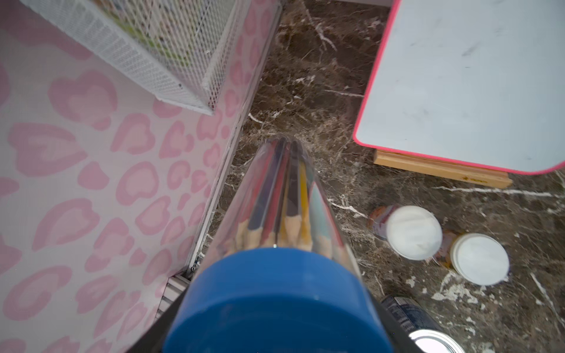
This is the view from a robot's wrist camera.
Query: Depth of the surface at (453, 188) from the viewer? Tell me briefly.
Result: The distance from the camera to the surface at (453, 188) is 36.1 centimetres.
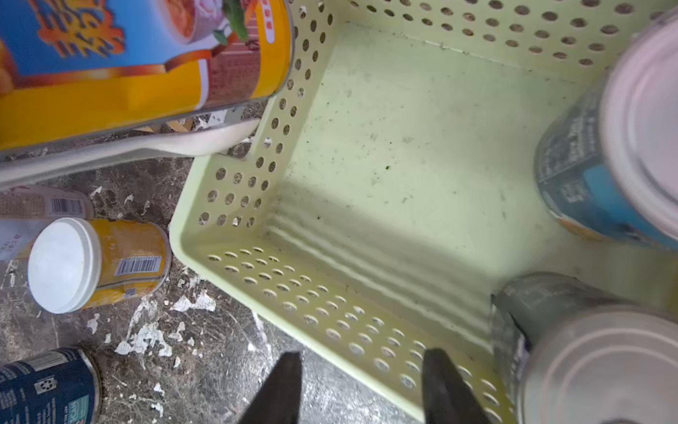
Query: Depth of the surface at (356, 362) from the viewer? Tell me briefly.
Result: The distance from the camera to the surface at (356, 362) is 17.3 centimetres.
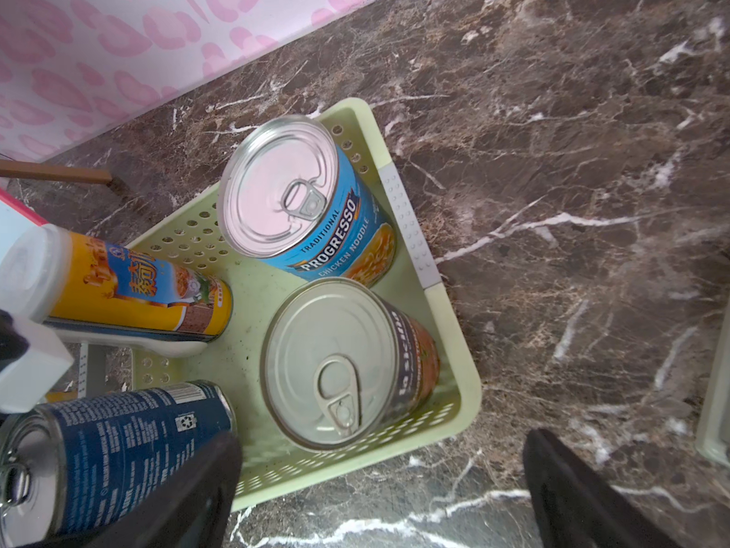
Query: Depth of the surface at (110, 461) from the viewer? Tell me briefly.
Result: The distance from the camera to the surface at (110, 461) is 17.7 centimetres.
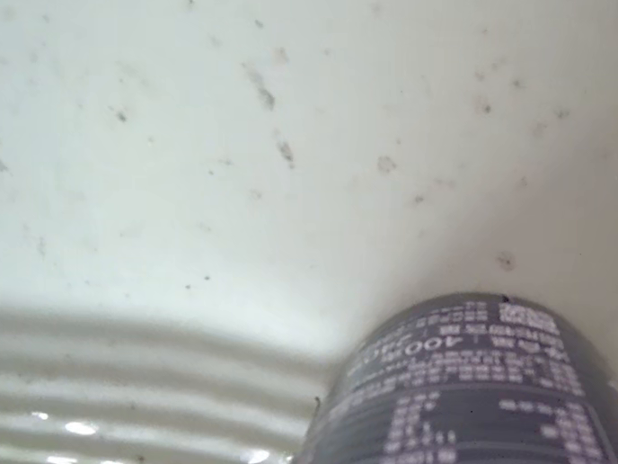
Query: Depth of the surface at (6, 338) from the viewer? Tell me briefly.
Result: The distance from the camera to the surface at (6, 338) is 16.8 centimetres.
